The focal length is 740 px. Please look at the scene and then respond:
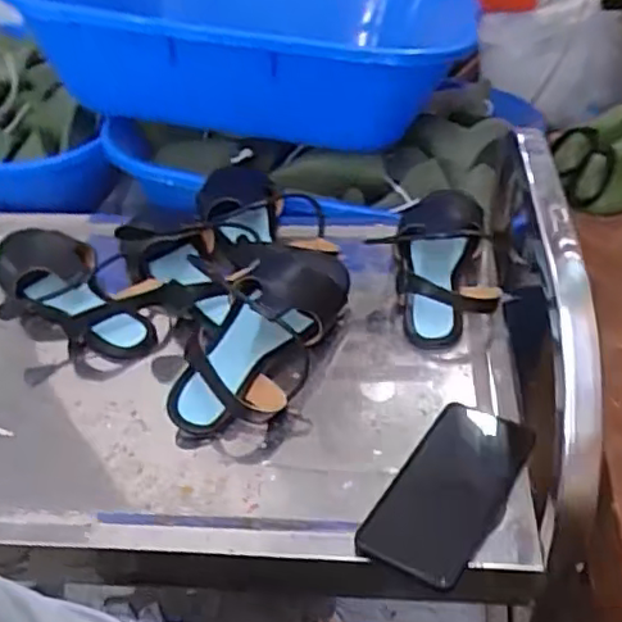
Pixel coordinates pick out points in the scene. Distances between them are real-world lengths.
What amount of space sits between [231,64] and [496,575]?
2.390 ft

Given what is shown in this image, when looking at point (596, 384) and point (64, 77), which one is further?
point (64, 77)

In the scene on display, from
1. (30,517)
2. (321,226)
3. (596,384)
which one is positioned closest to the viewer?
(596,384)

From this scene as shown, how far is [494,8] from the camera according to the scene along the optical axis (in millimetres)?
1662

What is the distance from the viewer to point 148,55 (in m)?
1.004

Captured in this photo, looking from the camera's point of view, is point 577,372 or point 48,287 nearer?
point 577,372

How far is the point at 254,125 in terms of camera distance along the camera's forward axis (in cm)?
106.4

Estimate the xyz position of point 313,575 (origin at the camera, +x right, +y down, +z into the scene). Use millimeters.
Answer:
(2, 189, 524)

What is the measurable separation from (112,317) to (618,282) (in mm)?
546

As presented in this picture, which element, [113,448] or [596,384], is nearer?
[596,384]

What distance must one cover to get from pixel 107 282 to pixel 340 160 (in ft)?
1.254

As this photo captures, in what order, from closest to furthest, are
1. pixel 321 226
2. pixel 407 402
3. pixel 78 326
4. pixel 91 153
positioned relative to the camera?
1. pixel 407 402
2. pixel 78 326
3. pixel 321 226
4. pixel 91 153

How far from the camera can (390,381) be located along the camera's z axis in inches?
26.60

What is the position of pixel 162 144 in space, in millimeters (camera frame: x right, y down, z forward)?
(-222, -248, 1120)

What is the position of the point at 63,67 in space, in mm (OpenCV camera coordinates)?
(-349, -343, 1067)

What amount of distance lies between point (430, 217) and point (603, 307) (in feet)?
0.682

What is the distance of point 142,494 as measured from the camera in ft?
1.885

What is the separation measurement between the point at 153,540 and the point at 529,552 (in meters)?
0.267

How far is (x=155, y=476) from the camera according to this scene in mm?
589

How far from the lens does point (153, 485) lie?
22.85 inches

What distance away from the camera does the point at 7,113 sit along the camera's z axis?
1.283 meters

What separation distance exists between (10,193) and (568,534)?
35.75 inches

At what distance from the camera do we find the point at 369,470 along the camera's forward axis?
22.94 inches
